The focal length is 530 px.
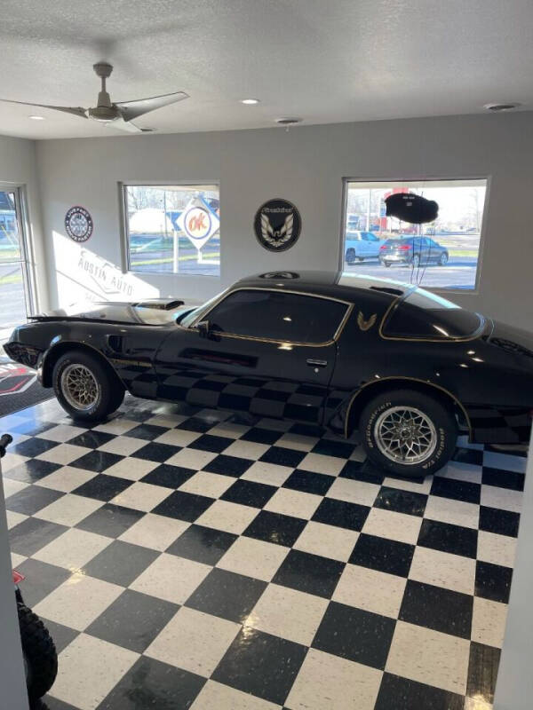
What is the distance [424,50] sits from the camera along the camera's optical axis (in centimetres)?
326

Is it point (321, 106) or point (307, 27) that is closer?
point (307, 27)

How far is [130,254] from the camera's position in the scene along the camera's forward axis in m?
7.53

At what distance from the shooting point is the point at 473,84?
4.09 meters

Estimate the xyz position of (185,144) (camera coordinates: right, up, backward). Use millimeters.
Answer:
(-1034, 2685, -6734)

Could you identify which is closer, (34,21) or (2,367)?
(34,21)

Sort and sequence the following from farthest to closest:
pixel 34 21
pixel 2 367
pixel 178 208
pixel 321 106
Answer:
1. pixel 178 208
2. pixel 2 367
3. pixel 321 106
4. pixel 34 21

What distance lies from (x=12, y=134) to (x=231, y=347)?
5527 millimetres

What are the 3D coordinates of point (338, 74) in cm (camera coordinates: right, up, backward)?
(52, 204, -384)

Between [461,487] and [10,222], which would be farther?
[10,222]

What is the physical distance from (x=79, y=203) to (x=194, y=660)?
6.95 m

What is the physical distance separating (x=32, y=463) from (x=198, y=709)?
2274 millimetres

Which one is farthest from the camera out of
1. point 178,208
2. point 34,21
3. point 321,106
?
point 178,208

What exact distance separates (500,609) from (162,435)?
2552 millimetres

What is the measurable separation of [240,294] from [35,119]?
150 inches

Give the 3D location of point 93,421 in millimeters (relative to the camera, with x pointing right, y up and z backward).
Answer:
(-1381, -529, -4230)

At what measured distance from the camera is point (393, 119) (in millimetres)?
5633

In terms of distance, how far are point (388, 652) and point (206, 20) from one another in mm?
3120

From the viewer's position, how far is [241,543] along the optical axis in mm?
2680

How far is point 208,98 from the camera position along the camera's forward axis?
464 centimetres

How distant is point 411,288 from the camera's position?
389cm

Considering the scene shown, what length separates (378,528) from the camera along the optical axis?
284 cm

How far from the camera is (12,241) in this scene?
25.3 feet
